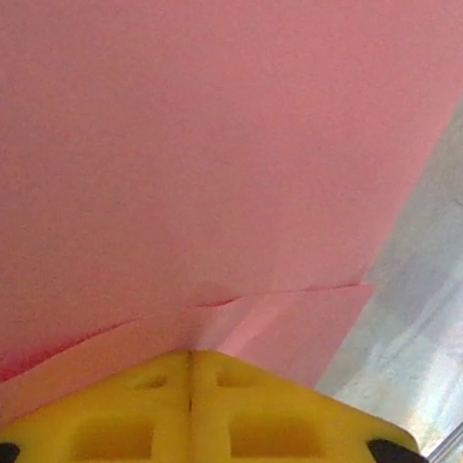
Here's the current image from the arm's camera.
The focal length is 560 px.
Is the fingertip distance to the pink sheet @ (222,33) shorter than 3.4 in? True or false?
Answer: True.
